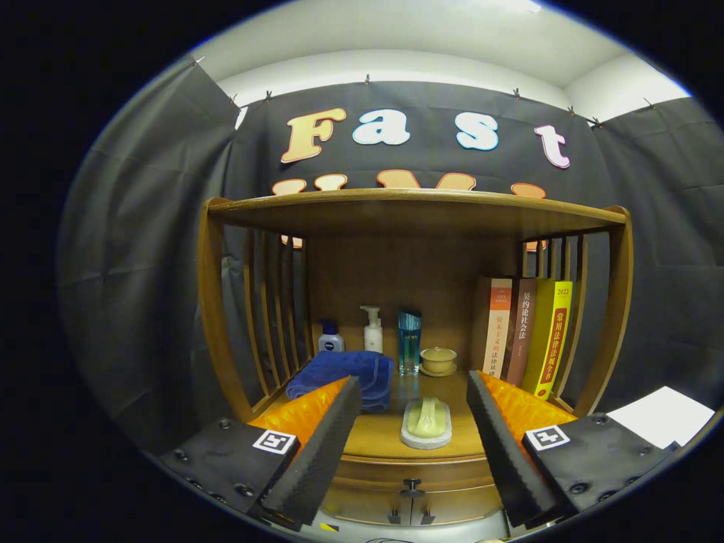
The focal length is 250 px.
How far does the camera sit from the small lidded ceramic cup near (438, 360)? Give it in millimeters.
Its depth is about 492 mm.

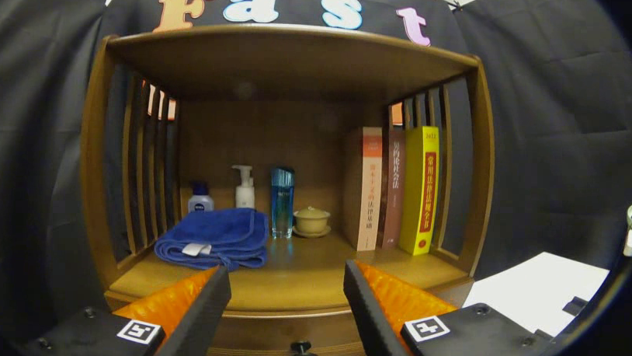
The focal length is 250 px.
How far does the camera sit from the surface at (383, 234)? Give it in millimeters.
Its depth is about 506 mm.

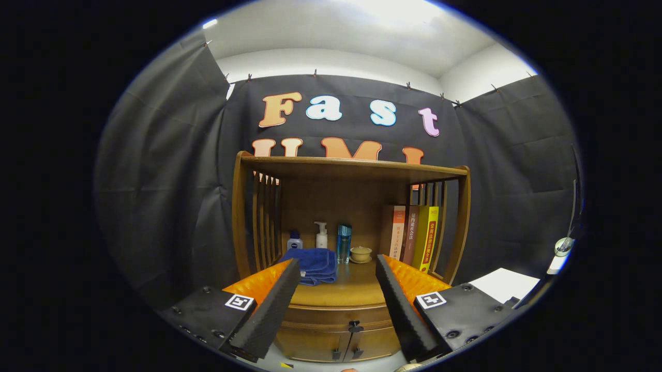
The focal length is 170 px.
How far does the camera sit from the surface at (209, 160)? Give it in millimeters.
Its depth is about 826 mm.

